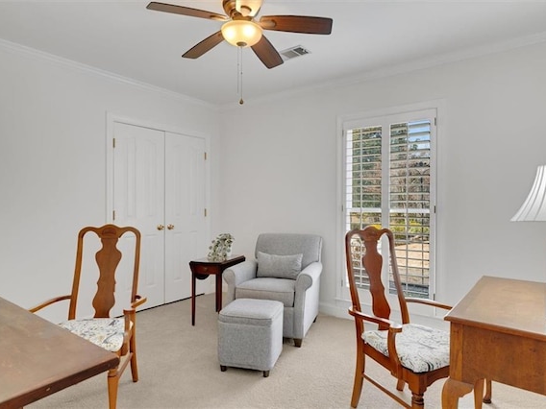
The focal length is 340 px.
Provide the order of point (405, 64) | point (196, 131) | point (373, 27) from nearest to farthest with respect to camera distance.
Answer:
point (373, 27) → point (405, 64) → point (196, 131)

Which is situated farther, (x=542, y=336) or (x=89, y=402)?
(x=89, y=402)

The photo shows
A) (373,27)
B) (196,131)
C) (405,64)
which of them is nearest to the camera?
(373,27)

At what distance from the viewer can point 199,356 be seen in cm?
270

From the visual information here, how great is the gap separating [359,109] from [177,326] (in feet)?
9.48

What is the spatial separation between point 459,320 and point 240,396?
1487mm

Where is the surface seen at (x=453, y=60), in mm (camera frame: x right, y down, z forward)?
(1612, -1293, 2979)

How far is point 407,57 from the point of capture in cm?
306

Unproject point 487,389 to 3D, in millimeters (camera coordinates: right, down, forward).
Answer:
(1326, 1142, 2050)

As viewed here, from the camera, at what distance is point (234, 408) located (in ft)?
6.62

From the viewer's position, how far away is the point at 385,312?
2.10 m

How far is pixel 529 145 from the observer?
8.71 ft

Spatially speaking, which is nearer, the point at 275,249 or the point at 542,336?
the point at 542,336

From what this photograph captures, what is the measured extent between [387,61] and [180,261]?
3.27 meters

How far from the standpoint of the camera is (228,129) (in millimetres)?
4674

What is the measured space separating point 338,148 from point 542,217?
90.6 inches

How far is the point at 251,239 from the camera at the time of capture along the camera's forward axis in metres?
4.42

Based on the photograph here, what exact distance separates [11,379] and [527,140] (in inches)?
133

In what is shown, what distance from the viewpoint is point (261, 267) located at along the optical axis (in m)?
3.46

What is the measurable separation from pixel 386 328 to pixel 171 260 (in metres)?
3.04

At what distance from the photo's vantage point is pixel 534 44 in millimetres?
2632

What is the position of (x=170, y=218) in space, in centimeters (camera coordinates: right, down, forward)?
(-126, 17, 418)

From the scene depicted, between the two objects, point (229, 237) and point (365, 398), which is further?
point (229, 237)
